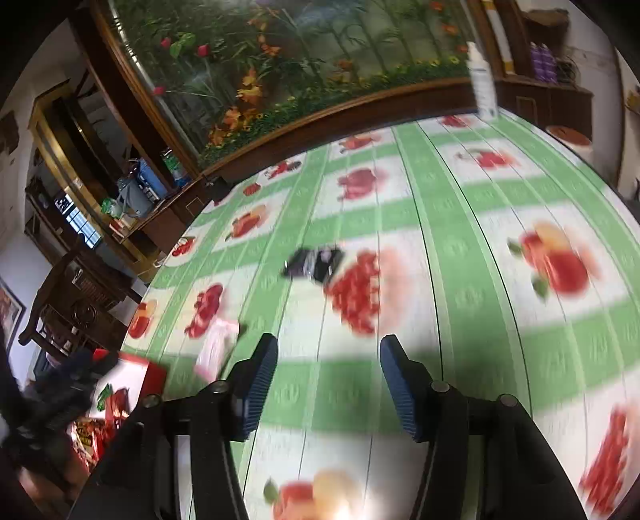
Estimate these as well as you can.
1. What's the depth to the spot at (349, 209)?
The depth of the spot at (349, 209) is 31.1 cm.
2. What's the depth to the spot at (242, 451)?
The depth of the spot at (242, 451) is 15.6 cm.
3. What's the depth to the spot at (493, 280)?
The depth of the spot at (493, 280) is 16.6 cm.
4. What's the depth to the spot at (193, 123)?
The depth of the spot at (193, 123) is 108.1 cm.
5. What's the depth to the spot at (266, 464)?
The depth of the spot at (266, 464) is 14.3 cm.
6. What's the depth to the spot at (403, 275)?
The depth of the spot at (403, 275) is 21.0 cm.
